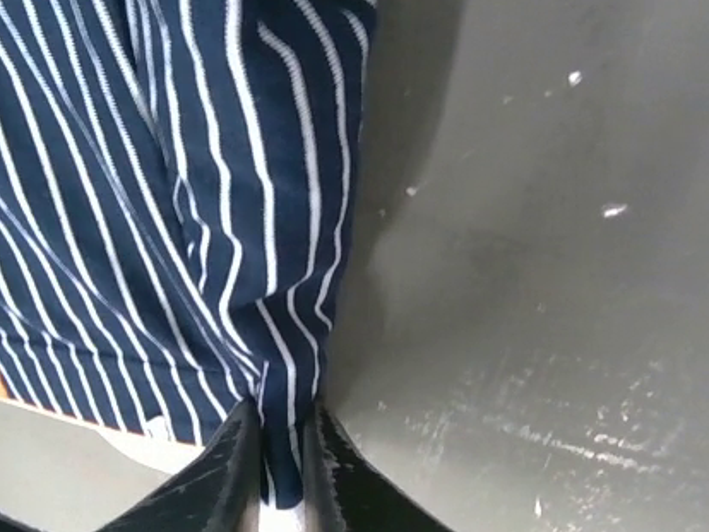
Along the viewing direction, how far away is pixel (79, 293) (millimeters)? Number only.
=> 134
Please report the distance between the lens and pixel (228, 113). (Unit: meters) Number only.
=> 0.087
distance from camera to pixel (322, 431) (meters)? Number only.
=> 0.118
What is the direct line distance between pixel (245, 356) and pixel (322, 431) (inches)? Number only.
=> 0.8
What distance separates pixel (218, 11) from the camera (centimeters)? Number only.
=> 7.9
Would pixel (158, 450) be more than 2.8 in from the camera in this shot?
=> yes
